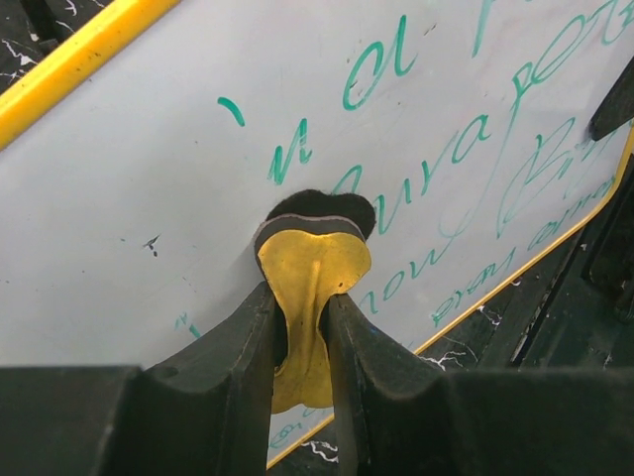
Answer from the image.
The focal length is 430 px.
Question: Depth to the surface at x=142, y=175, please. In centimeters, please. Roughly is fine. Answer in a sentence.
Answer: The surface at x=142, y=175 lies at roughly 11 centimeters from the camera.

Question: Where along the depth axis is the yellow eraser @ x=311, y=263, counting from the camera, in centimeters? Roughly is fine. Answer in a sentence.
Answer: From the viewpoint of this photo, the yellow eraser @ x=311, y=263 is 13 centimeters away.

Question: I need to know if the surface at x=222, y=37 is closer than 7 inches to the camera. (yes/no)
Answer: Yes.

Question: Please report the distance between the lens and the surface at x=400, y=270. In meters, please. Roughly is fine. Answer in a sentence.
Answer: The surface at x=400, y=270 has a depth from the camera of 0.21 meters.

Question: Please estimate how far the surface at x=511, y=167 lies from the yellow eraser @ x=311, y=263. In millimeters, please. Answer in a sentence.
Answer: The distance from the surface at x=511, y=167 to the yellow eraser @ x=311, y=263 is 118 millimeters.

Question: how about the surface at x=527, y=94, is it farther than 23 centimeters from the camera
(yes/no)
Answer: No.

